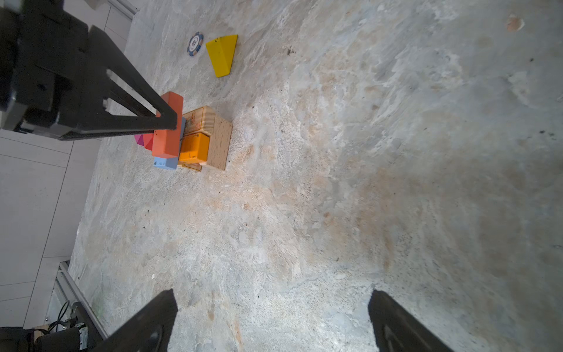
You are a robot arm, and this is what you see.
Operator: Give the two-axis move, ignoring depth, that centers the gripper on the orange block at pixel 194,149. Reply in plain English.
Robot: The offset is 8.4 cm to the left and 2.4 cm up.
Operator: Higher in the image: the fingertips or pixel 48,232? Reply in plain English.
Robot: In the image, pixel 48,232 appears higher than the fingertips.
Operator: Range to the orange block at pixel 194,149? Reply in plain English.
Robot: Around 22.5 cm.
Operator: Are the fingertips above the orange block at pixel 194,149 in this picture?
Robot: No.
